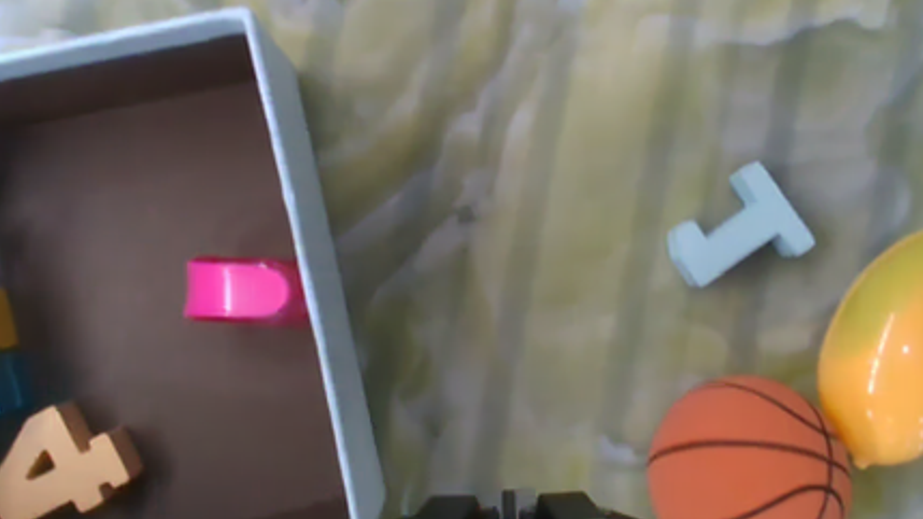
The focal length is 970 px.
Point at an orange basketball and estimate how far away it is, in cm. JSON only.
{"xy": [749, 483], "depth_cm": 27.1}
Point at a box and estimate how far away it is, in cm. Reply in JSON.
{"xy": [115, 143], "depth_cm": 31.8}
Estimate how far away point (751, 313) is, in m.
0.332
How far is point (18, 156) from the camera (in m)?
0.316
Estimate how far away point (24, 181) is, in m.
0.316
